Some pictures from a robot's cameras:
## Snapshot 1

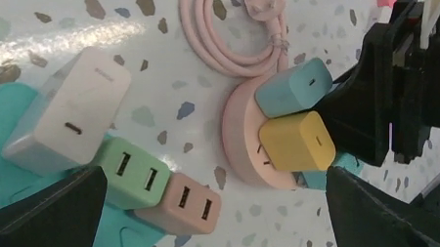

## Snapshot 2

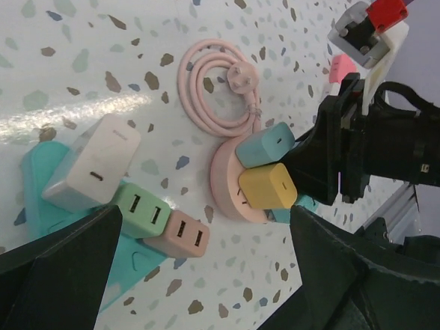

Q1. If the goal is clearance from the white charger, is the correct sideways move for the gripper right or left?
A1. right

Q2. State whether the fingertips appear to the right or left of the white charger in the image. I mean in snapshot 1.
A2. right

